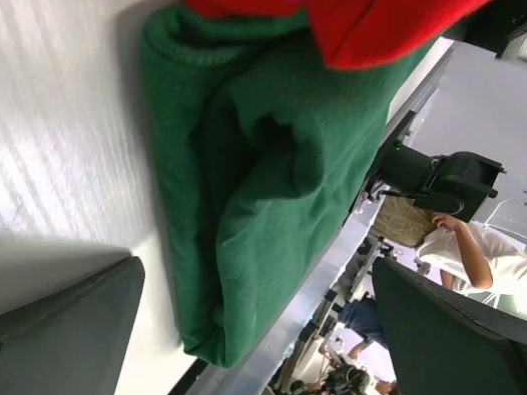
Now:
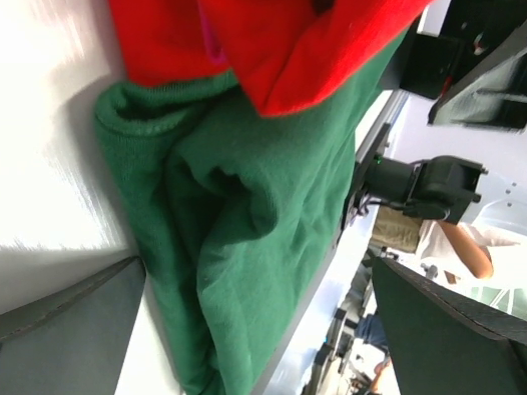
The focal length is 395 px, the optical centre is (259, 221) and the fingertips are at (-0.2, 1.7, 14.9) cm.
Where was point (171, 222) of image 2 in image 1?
[201, 168]
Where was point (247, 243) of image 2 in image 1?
[275, 202]
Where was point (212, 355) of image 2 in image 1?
[217, 310]
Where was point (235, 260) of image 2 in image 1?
[260, 217]
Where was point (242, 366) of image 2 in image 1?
[247, 325]
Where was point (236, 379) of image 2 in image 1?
[239, 337]
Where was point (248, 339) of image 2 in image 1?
[257, 299]
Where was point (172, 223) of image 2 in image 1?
[202, 169]
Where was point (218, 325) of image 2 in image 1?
[231, 281]
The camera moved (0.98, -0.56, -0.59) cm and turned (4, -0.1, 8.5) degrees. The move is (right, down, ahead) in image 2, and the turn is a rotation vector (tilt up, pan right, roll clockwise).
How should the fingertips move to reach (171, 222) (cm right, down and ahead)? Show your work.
Match in image 1: (201, 168)
Lens distortion: small
Corrected for the turn = (201, 168) rotated by (-4, 0.1, -8.5) degrees = (197, 205)
Parallax in x = 197 − 171 = 26 px
Pixels from centre = 197 − 259 = -62 px
Depth = (focal length × move right − pixels from centre × move ahead) / parallax = (395 × 0.98 − (-62) × (-0.59)) / 26 = (387.1 − 36.58) / 26 = 350.52 / 26 = 13.5 cm
Right of the camera = (x − centre x) × depth / focal length = (171 − 259) × 13.5 / 395 = -3.0 cm
Down from the camera = (y − centre y) × depth / focal length = (222 − 221) × 13.5 / 395 = 0.0 cm
From the fingertips = (right, down, depth) − fingertips = (-3.0, 0.0, 13.5) − (-0.2, 1.7, 14.9) = (-2.8, -1.7, -1.4) cm
Would closing now pinch that exact spot? no
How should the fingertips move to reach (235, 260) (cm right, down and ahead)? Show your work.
Match in image 1: (260, 217)
Lens distortion: small
Corrected for the turn = (260, 217) rotated by (-4, 0.1, -8.5) degrees = (262, 244)
Parallax in x = 262 − 235 = 27 px
Pixels from centre = 262 − 259 = 3 px
Depth = (focal length × move right − pixels from centre × move ahead) / parallax = (395 × 0.98 − 3 × (-0.59)) / 27 = (387.1 − (-1.77)) / 27 = 388.87 / 27 = 14.4 cm
Right of the camera = (x − centre x) × depth / focal length = (235 − 259) × 14.4 / 395 = -0.9 cm
Down from the camera = (y − centre y) × depth / focal length = (260 − 221) × 14.4 / 395 = 1.4 cm
From the fingertips = (right, down, depth) − fingertips = (-0.9, 1.4, 14.4) − (-0.2, 1.7, 14.9) = (-0.7, -0.3, -0.5) cm
Would closing now pinch that exact spot? yes
